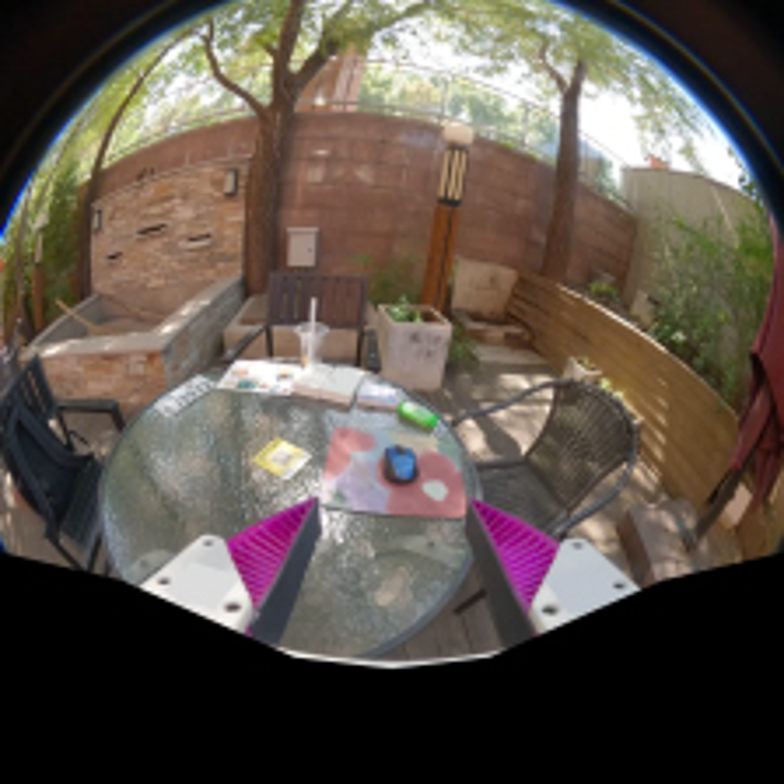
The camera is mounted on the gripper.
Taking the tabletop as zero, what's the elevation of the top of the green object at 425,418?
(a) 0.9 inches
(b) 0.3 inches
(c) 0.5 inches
a
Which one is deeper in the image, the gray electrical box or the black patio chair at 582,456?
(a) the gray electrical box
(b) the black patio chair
a
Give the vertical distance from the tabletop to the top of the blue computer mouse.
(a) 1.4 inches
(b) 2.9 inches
a
